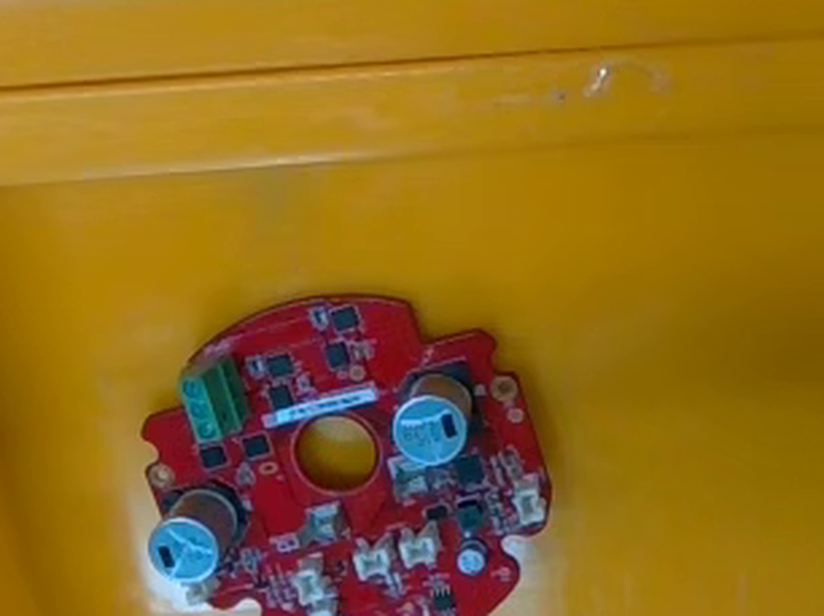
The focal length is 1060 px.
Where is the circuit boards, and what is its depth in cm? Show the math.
Position in the image: (340, 485)
Edge pixels: (152, 490), (542, 466)
Apparent size = sqrt((542 - 152)**2 + (490 - 466)**2) = 391 px
Physical size ~ 9.3 cm
Depth = focal length * physical size / apparent size = 1060 * 9.3 / 391 = 25.2 cm
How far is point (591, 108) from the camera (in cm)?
16.0
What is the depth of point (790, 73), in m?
0.159
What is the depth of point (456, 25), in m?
0.156
